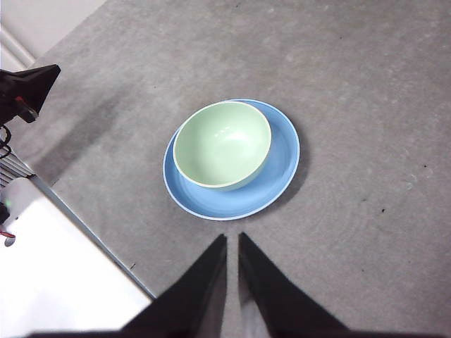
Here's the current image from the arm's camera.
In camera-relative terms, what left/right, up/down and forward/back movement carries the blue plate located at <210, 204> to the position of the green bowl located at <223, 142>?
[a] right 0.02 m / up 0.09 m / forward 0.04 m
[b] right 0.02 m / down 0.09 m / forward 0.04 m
a
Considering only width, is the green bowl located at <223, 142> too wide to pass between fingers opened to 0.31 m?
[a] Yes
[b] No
b
